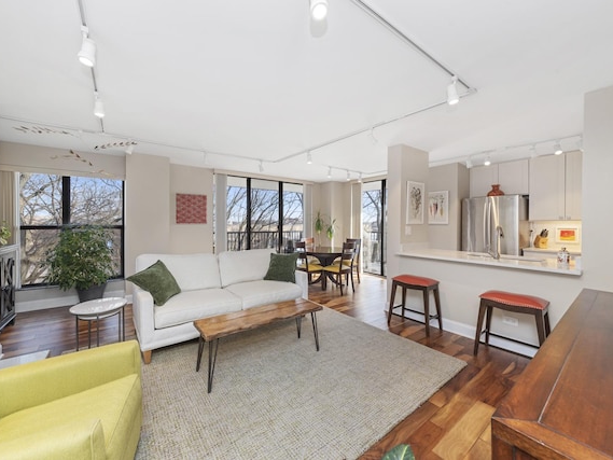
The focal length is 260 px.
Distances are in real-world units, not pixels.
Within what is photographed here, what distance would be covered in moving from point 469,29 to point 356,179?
17.3 ft

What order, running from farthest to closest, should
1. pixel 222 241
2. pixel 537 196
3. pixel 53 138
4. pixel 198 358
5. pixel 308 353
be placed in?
pixel 222 241
pixel 537 196
pixel 53 138
pixel 308 353
pixel 198 358

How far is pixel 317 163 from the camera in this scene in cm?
498

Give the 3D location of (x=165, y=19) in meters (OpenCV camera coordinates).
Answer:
(-0.80, -1.19, 1.44)

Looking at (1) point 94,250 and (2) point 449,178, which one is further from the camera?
(2) point 449,178

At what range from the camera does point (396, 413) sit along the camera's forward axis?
183 cm

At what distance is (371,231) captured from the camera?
22.5ft

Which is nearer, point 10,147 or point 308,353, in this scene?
point 308,353

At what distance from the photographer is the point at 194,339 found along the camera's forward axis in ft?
9.28

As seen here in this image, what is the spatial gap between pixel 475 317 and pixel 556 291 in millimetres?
790

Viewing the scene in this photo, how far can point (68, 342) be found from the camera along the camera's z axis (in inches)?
109

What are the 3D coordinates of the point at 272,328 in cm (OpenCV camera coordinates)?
(-43, 120, 318)

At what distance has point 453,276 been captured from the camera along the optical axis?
129 inches

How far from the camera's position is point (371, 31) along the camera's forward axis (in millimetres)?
1579

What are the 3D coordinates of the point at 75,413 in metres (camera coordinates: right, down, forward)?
(-1.04, 0.83, 1.13)

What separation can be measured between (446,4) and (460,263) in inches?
104

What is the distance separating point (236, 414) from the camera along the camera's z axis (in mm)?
1758

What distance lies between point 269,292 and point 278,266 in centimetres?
57

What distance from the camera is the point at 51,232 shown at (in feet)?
12.9

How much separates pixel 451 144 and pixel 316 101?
2387 millimetres

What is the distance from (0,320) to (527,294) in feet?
19.1

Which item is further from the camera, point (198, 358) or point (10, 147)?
point (10, 147)

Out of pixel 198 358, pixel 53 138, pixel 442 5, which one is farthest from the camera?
pixel 53 138
